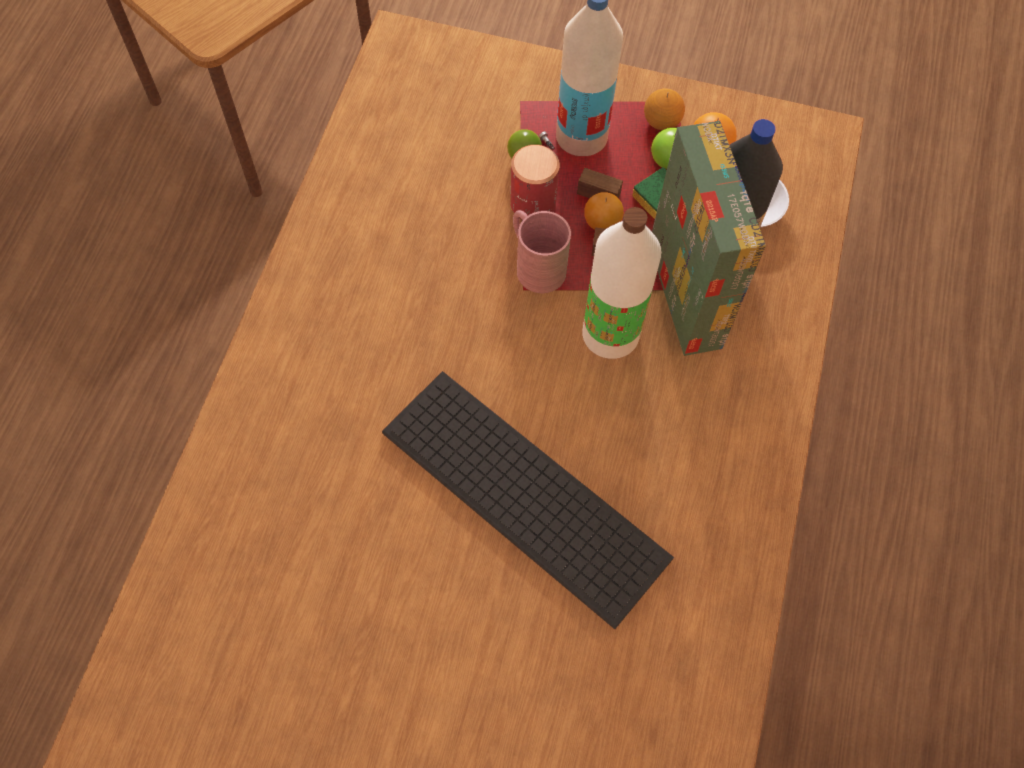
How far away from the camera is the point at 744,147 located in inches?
57.10

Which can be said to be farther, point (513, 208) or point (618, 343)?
point (513, 208)

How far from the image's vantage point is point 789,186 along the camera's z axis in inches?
69.48

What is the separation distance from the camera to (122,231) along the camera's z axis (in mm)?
2448

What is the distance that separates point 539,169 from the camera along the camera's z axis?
163.3 centimetres

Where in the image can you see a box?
(705, 237)

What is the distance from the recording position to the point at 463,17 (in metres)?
2.746

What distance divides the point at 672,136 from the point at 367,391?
2.101 feet

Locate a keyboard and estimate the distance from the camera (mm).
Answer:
[529,498], 1505 mm

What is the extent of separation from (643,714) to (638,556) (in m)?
0.208

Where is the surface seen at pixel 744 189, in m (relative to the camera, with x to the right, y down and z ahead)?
(0.305, -0.255, 1.406)

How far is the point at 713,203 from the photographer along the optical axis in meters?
1.395

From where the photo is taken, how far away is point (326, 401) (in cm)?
158.3

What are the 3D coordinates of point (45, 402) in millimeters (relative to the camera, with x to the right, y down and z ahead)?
(-986, 39, 2261)

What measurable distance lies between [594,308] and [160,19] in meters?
1.183

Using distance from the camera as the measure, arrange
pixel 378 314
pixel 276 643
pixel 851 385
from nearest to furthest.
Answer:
pixel 276 643
pixel 378 314
pixel 851 385

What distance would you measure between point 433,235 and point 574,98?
1.008 ft

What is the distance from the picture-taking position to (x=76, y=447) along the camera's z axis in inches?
87.34

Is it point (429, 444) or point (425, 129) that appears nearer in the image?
point (429, 444)
